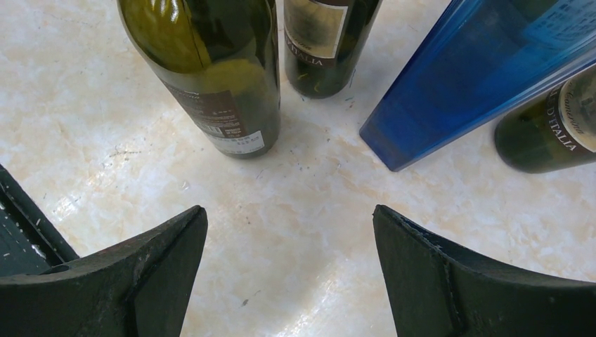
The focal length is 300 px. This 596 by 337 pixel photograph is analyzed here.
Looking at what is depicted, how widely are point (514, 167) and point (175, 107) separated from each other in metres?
0.369

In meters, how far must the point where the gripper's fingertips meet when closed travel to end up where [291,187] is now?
0.164

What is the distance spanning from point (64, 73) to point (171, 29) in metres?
0.290

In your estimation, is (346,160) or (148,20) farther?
(346,160)

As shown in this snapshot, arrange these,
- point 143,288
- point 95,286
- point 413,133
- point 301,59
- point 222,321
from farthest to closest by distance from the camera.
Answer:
1. point 222,321
2. point 301,59
3. point 413,133
4. point 143,288
5. point 95,286

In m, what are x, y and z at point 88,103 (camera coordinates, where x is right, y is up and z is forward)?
(-0.224, 0.072, 0.322)

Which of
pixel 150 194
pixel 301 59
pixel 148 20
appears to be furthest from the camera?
pixel 150 194

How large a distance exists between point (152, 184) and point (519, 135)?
368 mm

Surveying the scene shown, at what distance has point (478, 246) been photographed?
0.308 metres

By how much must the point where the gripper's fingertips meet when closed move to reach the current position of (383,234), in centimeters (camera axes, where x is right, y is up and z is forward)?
(4.1, -0.8, -1.6)

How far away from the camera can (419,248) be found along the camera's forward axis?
0.095 meters

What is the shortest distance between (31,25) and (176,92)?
1.030 feet

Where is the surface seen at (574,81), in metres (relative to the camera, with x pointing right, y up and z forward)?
(0.221, 0.071, 0.240)

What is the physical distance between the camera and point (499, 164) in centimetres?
32.7

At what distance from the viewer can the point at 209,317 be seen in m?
0.284

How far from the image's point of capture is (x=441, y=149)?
1.076 feet

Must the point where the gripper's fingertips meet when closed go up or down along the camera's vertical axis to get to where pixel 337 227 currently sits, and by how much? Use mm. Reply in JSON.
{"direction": "down", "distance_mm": 36}

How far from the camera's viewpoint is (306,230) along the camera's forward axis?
30.4 centimetres

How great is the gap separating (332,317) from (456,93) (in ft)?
0.742

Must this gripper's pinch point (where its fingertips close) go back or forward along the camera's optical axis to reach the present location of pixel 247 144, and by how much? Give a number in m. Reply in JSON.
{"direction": "forward", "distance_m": 0.106}

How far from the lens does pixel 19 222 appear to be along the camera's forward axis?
29.5 centimetres

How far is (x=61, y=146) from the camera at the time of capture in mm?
312

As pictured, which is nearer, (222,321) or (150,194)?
(222,321)

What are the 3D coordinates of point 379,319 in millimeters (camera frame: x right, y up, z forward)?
(78, -143, 290)

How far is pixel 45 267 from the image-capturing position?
0.936 ft

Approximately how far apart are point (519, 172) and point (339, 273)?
22.5 cm
